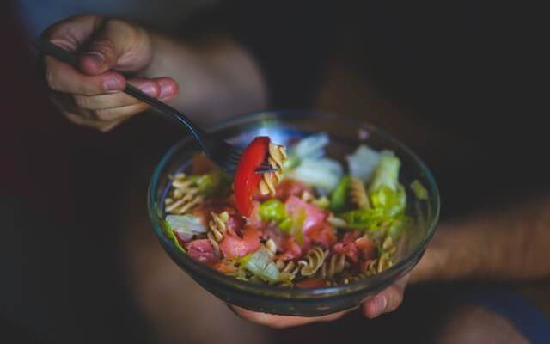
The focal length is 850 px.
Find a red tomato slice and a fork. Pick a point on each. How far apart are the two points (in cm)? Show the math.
Red tomato slice: pixel (249, 174), depth ≈ 58.0 cm
Fork: pixel (201, 136), depth ≈ 60.7 cm
Offset in the image plane ≈ 4.4 cm
Depth offset = 60.7 − 58.0 = 2.7 cm
Distance = √(offset in the image plane² + depth offset²) = √(4.4² + 2.7²) = 5.2 cm
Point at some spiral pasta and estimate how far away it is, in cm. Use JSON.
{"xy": [275, 163], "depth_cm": 58.3}
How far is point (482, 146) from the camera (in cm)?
86.1
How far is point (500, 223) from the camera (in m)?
0.766
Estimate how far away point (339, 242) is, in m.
0.597
